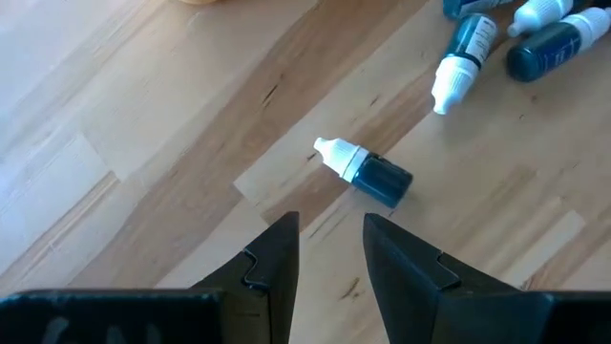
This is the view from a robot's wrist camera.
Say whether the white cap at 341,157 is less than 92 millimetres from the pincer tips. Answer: yes
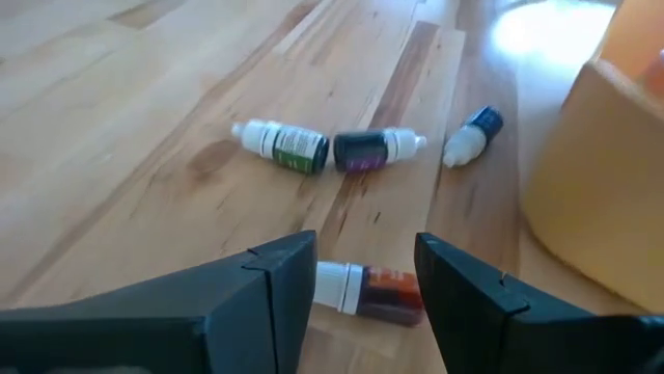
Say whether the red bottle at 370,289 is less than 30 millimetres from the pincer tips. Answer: yes
